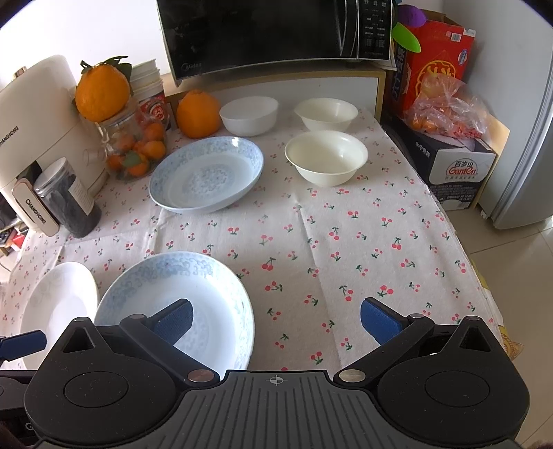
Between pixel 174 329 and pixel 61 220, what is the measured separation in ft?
1.144

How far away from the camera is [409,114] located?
588mm

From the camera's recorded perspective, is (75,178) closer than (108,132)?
Yes

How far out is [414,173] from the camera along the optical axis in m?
0.342

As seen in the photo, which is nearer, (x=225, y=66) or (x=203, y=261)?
(x=203, y=261)

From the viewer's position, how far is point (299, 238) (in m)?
0.289

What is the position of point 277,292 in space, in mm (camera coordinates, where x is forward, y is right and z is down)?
(250, -1, 53)

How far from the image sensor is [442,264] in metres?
0.248

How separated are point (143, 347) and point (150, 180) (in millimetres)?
332

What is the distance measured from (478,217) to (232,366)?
86.1cm

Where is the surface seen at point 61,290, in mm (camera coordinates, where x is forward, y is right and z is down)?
(263, -306, 74)

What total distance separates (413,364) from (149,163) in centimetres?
45.4

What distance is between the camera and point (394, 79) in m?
0.603

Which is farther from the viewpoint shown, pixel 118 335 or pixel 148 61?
pixel 148 61

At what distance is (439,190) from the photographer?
0.612 meters

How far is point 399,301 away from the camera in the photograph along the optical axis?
0.230 meters

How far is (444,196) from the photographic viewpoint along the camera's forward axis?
0.631 m

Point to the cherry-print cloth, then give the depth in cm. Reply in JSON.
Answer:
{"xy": [345, 241], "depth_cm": 28.1}
